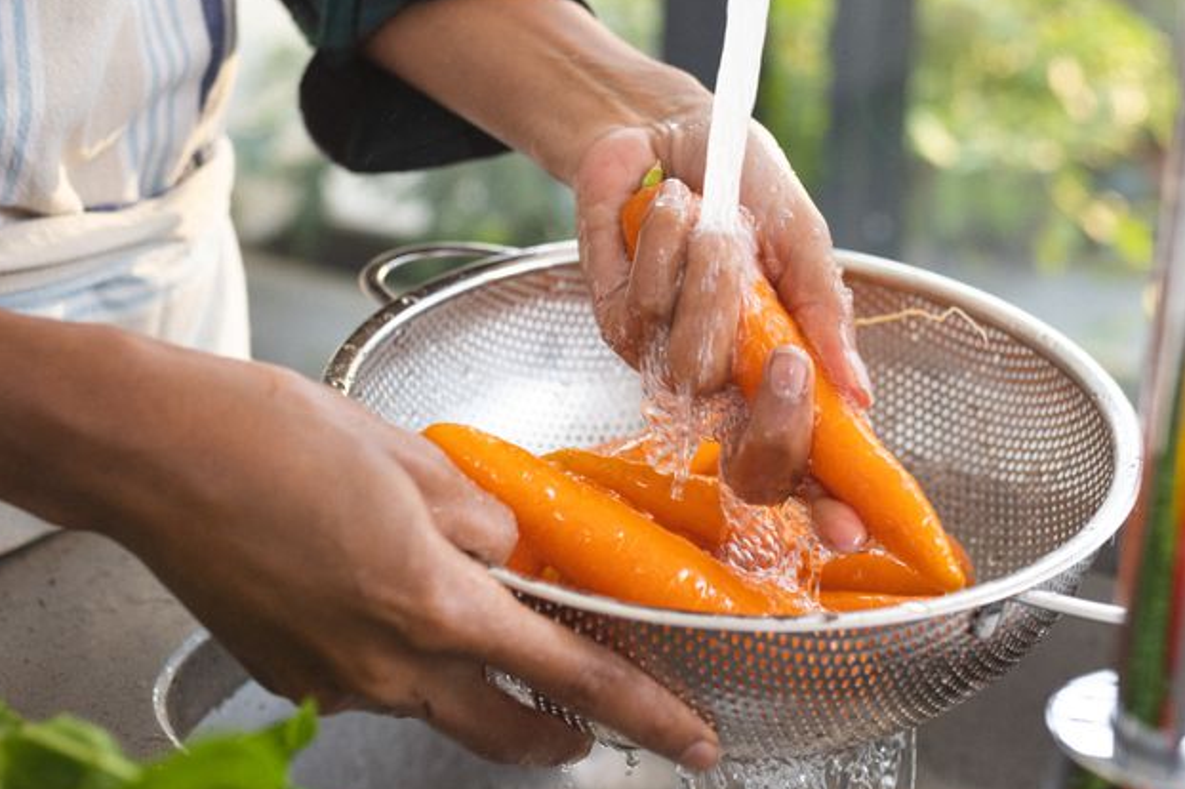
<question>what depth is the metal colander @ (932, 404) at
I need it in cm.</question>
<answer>About 94.5cm from the camera.</answer>
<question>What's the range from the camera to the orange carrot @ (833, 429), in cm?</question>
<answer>Looks like 85.7cm.</answer>
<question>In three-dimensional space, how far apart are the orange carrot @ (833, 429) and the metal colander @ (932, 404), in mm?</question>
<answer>Straight line: 95mm.</answer>
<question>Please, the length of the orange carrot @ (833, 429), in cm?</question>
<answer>Estimated 14.1cm.</answer>
